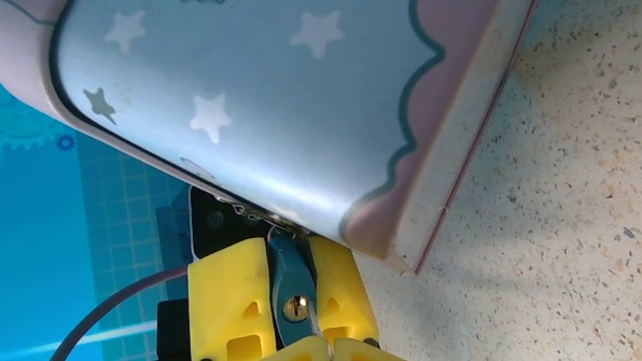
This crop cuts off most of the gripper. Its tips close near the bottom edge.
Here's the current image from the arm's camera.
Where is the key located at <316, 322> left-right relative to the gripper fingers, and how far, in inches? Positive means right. -0.2
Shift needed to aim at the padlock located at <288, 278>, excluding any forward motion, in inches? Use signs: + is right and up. -0.5, 0.2
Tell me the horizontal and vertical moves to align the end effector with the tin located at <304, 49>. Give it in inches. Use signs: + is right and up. -0.2, 2.6
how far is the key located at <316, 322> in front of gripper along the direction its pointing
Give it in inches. 0.9
